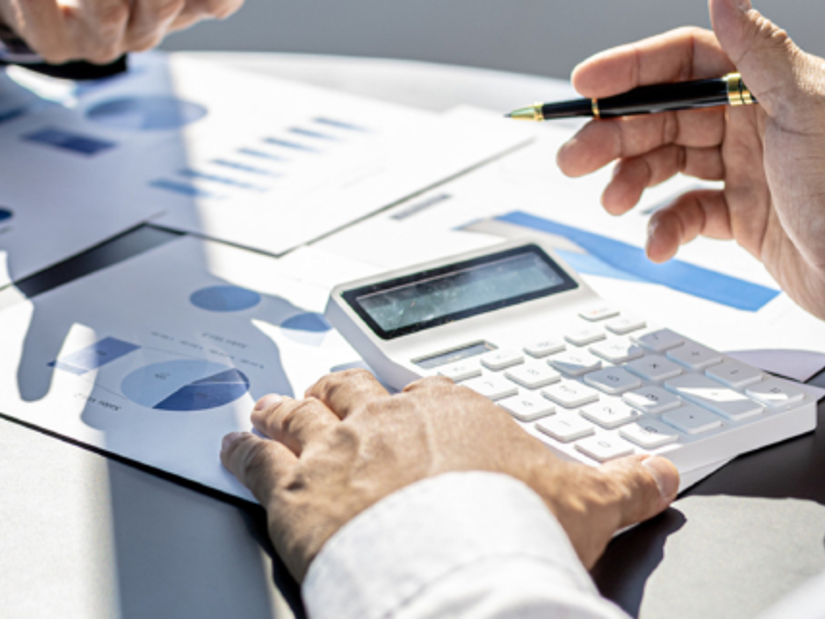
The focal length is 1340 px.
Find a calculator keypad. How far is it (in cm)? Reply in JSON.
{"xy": [621, 384], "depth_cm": 43.3}
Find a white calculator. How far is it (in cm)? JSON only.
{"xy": [565, 361], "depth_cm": 44.6}
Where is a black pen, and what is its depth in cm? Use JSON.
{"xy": [712, 91], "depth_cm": 51.1}
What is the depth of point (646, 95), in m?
0.527
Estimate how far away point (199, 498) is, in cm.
40.1
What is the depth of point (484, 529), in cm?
33.4
